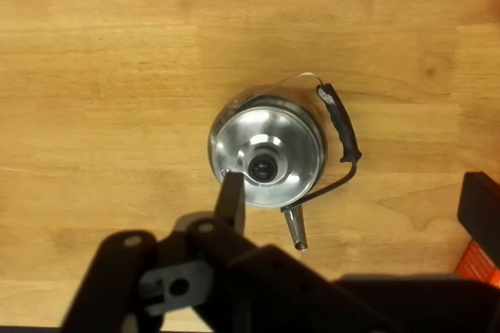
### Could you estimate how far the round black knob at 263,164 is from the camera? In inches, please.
That's 13.3 inches.

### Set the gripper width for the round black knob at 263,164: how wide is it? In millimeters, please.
Around 24 millimeters across.

